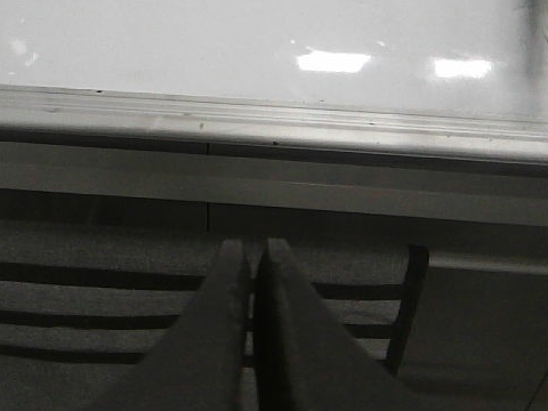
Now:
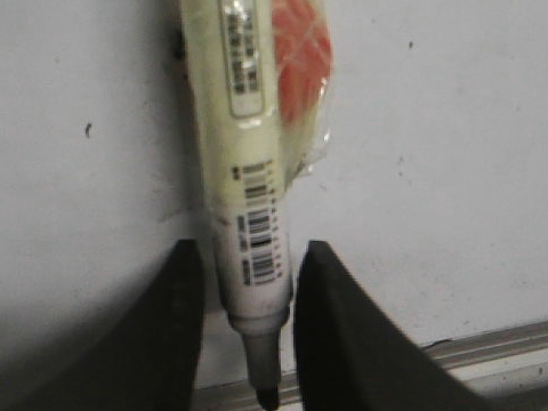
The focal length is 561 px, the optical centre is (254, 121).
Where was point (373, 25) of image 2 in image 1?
out of view
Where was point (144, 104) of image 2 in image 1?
out of view
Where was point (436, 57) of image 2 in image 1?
out of view
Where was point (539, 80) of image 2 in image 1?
out of view
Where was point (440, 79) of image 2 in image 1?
out of view
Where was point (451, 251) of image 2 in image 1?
out of view
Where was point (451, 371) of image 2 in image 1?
on the gripper
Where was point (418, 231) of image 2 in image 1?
out of view
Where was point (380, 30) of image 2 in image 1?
out of view
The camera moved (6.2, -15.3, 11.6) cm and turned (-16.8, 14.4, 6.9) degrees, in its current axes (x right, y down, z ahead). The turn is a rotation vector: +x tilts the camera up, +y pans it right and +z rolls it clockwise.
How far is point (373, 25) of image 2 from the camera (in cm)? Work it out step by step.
Match in image 1: out of view, so can't triangulate
Depth by eye ~ 12.4 cm
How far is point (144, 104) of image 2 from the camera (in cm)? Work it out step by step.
Match in image 1: out of view, so can't triangulate
Depth by eye ~ 11.7 cm
